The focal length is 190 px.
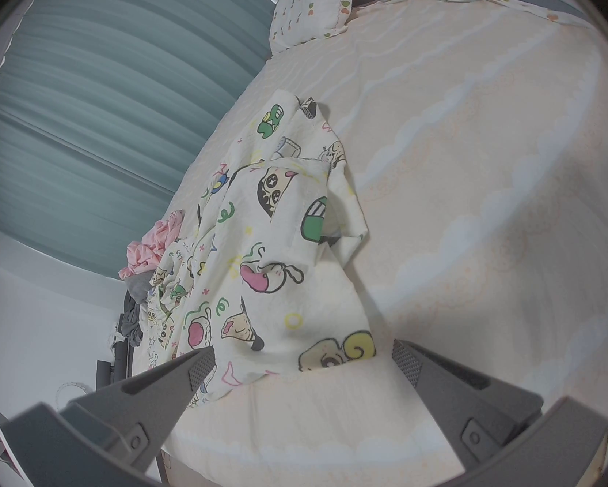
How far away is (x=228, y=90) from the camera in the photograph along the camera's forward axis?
109.4cm

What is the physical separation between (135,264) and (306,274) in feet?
2.314

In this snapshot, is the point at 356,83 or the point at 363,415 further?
the point at 356,83

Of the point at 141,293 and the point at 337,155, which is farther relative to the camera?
the point at 141,293

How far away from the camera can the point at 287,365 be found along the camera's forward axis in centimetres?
10.0

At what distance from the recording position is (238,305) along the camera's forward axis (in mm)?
149

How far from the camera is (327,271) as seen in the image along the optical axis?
105mm

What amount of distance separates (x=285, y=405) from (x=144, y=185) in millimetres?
1941

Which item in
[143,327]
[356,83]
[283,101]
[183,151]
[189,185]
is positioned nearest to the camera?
[356,83]

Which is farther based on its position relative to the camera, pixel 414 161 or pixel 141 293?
pixel 141 293

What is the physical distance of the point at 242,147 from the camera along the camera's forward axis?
0.233m

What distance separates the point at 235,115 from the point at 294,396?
86.8cm

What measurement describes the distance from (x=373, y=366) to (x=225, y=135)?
752mm

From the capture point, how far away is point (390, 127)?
12.7cm

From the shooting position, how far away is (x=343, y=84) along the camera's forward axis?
194 mm

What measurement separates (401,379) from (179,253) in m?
0.432

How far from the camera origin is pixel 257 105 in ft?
1.443

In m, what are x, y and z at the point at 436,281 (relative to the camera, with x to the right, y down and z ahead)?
(0.063, 0.017, 0.078)

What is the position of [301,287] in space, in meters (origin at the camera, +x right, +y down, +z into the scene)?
(-0.001, 0.025, 0.108)

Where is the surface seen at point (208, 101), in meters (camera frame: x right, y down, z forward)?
(-0.684, -1.047, 1.095)

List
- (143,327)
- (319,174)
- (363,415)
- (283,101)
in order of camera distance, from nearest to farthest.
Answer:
(363,415), (319,174), (283,101), (143,327)

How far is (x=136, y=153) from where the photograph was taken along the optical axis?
1111mm

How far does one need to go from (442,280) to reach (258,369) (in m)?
0.120
